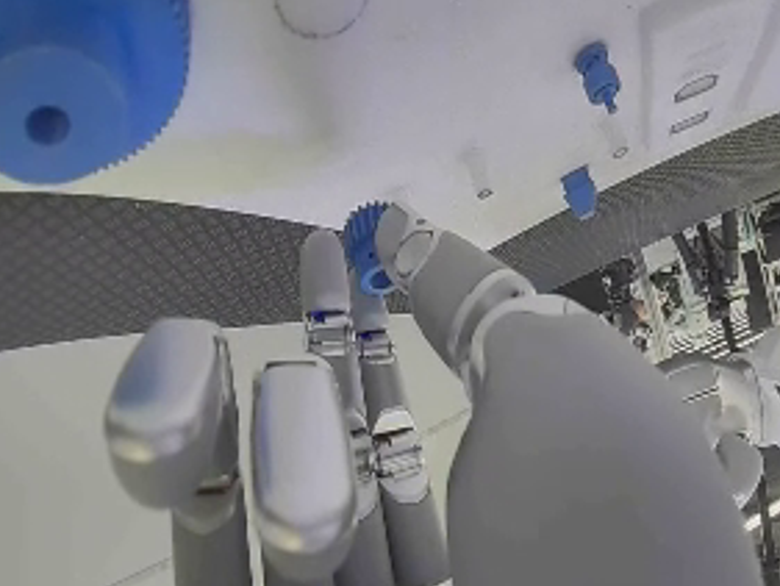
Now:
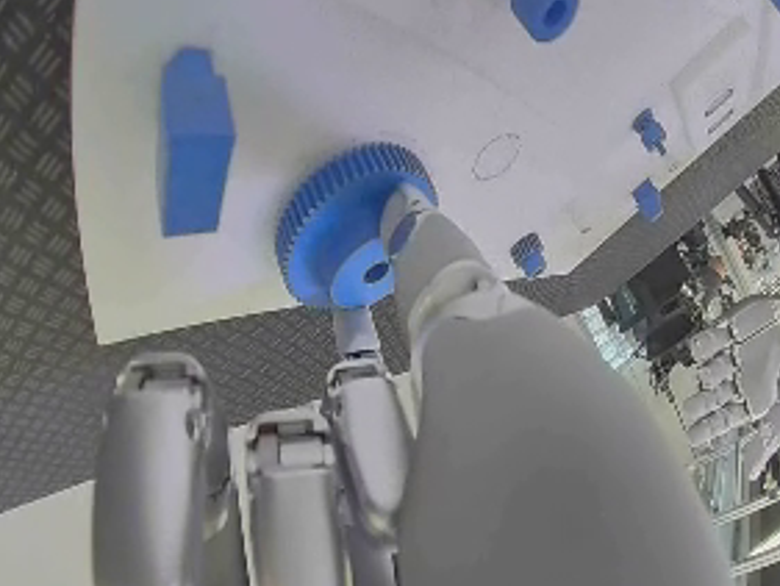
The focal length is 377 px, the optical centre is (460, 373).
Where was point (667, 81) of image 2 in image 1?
[639, 7]
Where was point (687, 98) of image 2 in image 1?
[659, 49]
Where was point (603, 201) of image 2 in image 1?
[516, 164]
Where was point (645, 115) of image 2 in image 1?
[596, 49]
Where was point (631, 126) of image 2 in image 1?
[573, 59]
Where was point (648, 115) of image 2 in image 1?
[600, 51]
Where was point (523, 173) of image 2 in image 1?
[387, 58]
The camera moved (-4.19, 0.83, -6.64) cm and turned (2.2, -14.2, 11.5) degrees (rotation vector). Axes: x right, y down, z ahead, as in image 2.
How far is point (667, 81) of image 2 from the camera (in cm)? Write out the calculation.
Match in image 1: (639, 7)
Lens distortion: too large to triangulate
Estimated depth: about 15.6 cm
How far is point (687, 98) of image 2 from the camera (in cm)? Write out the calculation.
Match in image 1: (659, 49)
Lens distortion: too large to triangulate
Estimated depth: about 16.7 cm
